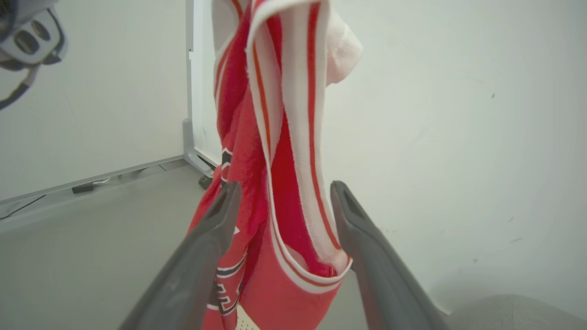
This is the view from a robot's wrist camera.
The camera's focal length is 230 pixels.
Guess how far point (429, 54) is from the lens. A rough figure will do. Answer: 15 in
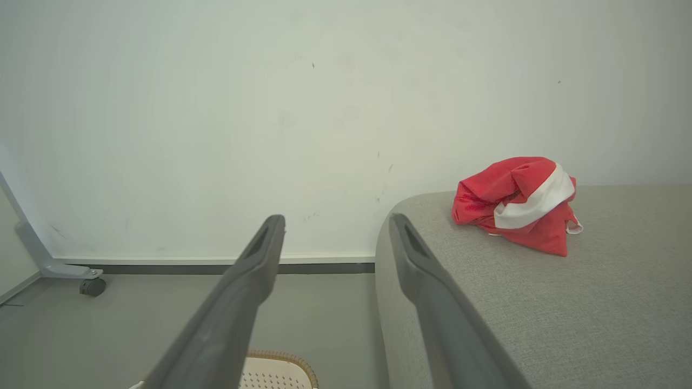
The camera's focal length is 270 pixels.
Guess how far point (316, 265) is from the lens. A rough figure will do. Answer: 32 in
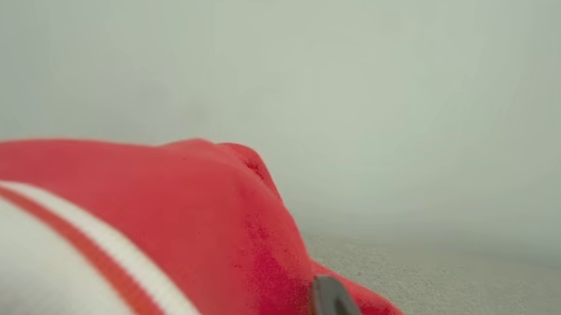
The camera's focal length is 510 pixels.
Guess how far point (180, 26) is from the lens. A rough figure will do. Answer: 15 in
